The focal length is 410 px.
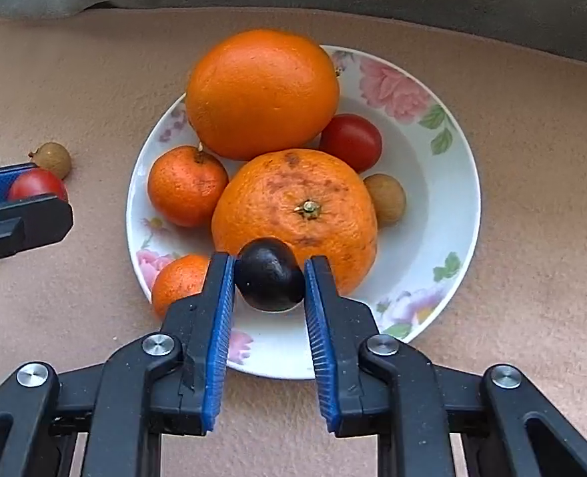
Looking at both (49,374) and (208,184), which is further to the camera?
(208,184)

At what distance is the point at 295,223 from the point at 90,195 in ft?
0.511

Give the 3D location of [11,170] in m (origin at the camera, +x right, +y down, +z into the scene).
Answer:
(-0.110, -0.022, 0.132)

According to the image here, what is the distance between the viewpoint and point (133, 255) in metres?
0.193

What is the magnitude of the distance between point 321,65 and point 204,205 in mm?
84

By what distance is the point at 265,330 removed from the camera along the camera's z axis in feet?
0.614

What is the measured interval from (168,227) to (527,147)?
0.208 metres

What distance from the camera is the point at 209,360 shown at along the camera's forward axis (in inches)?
3.17

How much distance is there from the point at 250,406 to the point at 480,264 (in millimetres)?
137

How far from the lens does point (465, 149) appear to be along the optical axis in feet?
0.613

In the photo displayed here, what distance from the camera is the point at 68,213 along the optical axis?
12.8cm

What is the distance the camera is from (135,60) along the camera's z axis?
26.5 centimetres

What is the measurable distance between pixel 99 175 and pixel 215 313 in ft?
0.632

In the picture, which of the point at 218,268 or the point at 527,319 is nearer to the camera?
the point at 218,268

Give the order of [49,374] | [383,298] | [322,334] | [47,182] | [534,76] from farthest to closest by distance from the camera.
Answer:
[534,76]
[383,298]
[47,182]
[322,334]
[49,374]

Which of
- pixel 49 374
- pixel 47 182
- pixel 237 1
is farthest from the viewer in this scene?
pixel 237 1

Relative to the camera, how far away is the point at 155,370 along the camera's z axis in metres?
0.074

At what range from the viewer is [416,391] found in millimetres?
71

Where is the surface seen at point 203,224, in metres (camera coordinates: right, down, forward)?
(-0.048, -0.007, 0.214)

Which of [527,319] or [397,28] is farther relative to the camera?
[397,28]

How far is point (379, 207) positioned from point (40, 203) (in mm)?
145

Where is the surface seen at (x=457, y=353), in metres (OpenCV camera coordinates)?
(0.081, 0.060, 0.189)

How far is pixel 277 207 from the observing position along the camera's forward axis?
0.159 meters
